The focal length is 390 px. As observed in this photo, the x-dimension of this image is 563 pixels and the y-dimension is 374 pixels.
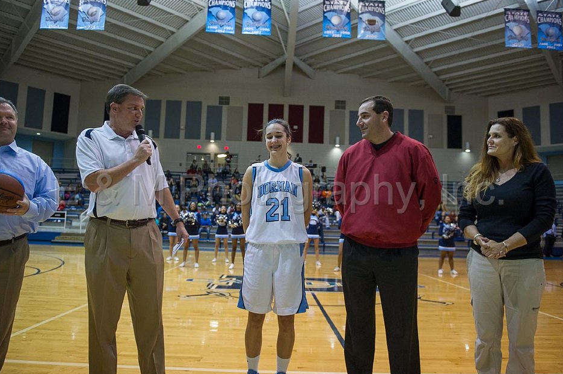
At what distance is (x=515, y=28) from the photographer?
1206cm

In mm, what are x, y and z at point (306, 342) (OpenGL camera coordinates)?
(255, -1586, -3913)

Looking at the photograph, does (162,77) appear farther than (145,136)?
Yes

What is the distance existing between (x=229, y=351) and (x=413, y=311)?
6.32 feet

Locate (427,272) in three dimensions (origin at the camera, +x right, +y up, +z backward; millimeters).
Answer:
(3756, -2208, -9909)

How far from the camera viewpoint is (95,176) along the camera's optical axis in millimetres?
2330

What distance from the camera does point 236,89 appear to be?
2378cm

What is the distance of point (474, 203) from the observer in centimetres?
264

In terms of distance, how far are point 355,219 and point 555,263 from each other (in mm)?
14250

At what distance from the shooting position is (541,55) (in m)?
18.4

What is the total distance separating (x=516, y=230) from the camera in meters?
2.38

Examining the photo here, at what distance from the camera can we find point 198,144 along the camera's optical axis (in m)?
23.6

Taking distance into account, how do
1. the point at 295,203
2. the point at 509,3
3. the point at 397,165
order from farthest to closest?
the point at 509,3
the point at 295,203
the point at 397,165

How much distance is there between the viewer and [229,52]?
21126 mm

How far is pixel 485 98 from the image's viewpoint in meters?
24.1

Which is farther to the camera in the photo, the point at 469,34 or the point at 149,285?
the point at 469,34

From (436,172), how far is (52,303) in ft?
17.5

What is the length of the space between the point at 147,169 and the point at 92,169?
339 mm

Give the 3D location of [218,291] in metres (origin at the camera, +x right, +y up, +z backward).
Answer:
(-1.06, -1.78, -6.50)

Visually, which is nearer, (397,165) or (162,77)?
(397,165)

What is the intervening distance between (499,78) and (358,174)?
75.1 ft

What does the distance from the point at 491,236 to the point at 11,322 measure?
10.4 feet

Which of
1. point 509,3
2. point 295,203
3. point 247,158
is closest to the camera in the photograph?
point 295,203
